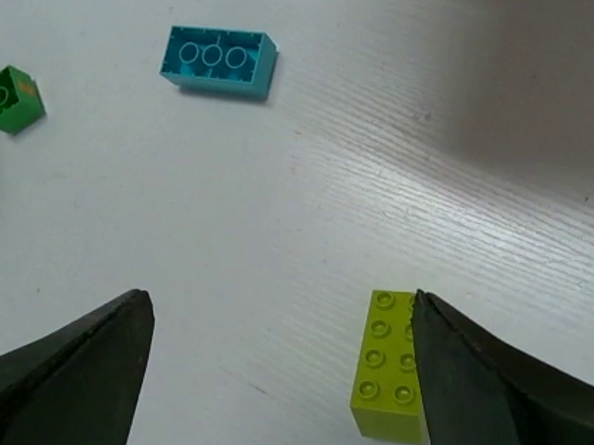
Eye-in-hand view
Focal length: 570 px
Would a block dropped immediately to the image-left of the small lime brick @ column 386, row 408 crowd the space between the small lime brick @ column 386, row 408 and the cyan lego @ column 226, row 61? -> yes
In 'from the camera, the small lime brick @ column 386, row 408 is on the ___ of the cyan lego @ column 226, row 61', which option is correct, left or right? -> right
